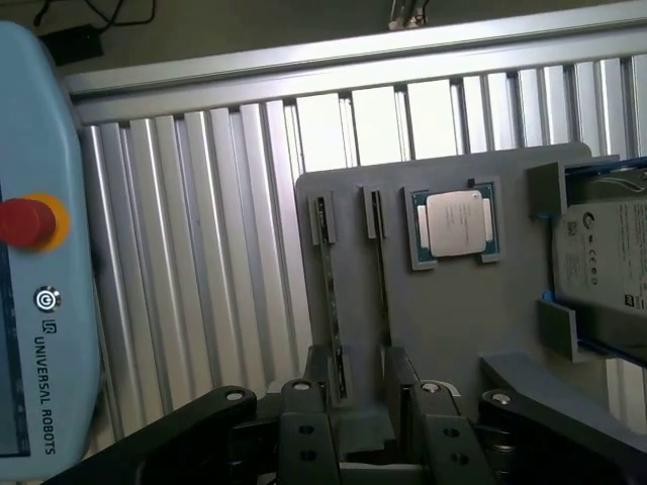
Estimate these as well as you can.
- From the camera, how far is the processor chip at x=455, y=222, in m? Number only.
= 0.264
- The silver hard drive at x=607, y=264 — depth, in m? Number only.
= 0.221
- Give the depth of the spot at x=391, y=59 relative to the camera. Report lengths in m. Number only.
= 0.281
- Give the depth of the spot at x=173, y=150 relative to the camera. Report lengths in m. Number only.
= 0.286
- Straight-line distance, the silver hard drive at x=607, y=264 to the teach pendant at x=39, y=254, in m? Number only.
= 0.340
